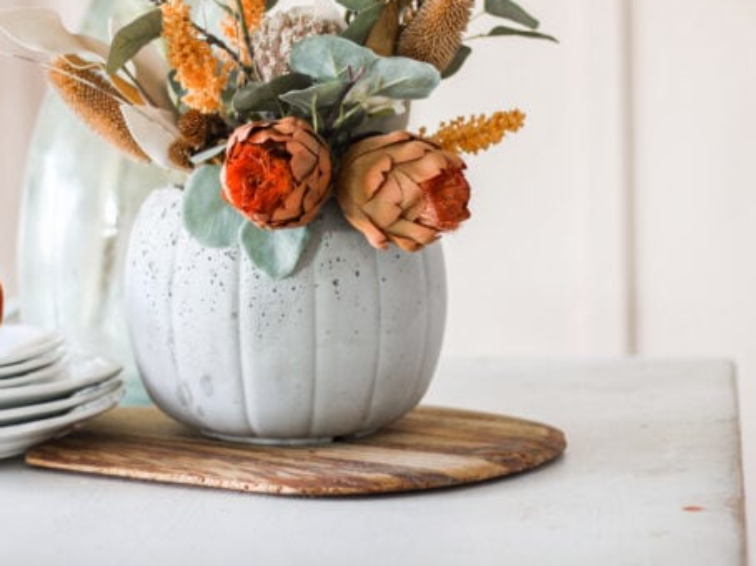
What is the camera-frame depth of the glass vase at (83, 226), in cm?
90.9
